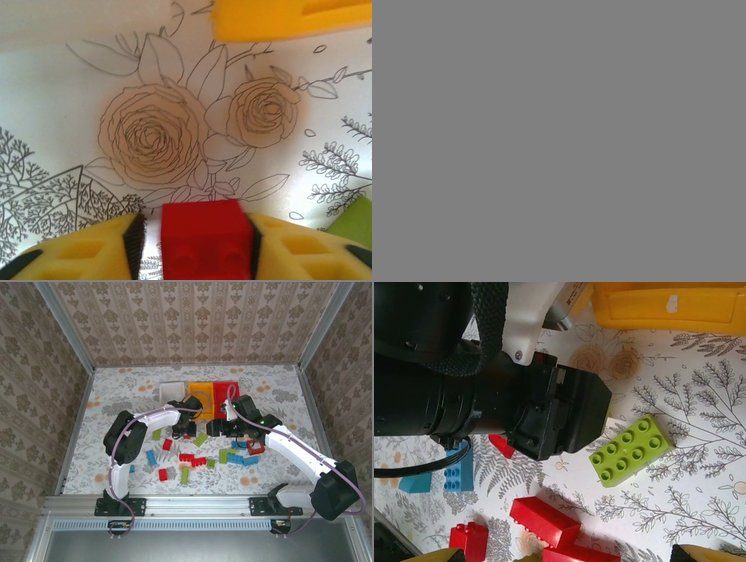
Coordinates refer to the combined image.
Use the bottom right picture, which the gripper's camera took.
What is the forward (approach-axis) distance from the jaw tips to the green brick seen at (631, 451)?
about 135 millimeters
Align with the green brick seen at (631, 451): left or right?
right
